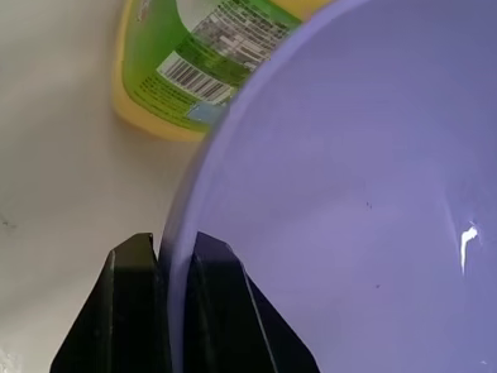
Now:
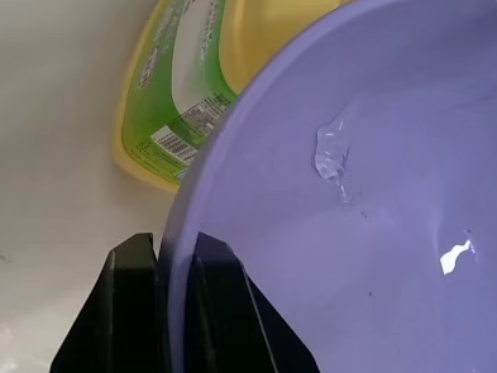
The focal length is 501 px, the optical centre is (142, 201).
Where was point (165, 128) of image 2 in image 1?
[172, 54]
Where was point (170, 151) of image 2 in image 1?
[179, 83]
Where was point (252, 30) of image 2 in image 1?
out of view
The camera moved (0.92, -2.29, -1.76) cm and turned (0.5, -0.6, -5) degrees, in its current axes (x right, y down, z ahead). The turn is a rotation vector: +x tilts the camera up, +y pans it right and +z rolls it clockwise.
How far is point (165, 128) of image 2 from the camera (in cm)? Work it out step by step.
In image 1: (172, 54)
Lens distortion: small
Without the rotation = (172, 54) rotated by (-0.5, 0.6, 5) degrees = (190, 62)
Shift in y = 62 − 128 = -66 px
Pixels from centre = 62 − 201 = -139 px
Depth = (focal length × move down − pixels from centre × move ahead) ÷ shift = (501 × (-2.29) − (-139) × (-1.76)) ÷ (-66) = (-1147.29 − 244.64) ÷ (-66) = -1391.93 ÷ (-66) = 21.1 cm
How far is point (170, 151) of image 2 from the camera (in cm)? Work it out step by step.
In image 1: (179, 83)
Lens distortion: small
Without the rotation = (179, 83) rotated by (-0.5, 0.6, 5) degrees = (194, 91)
Shift in y = 91 − 151 = -60 px
Pixels from centre = 91 − 201 = -110 px
Depth = (focal length × move down − pixels from centre × move ahead) ÷ shift = (501 × (-2.29) − (-110) × (-1.76)) ÷ (-60) = (-1147.29 − 193.6) ÷ (-60) = -1340.89 ÷ (-60) = 22.3 cm
